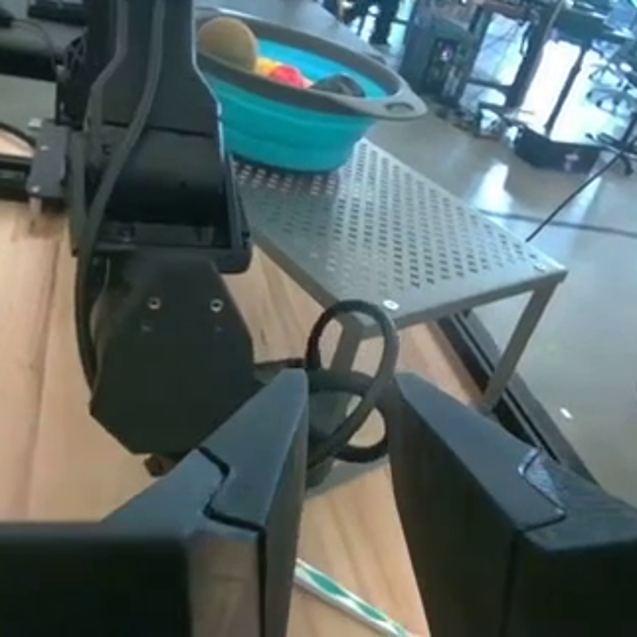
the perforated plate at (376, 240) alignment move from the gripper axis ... 4 centimeters to the right, then 8 centimeters down
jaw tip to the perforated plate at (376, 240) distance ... 36 centimeters
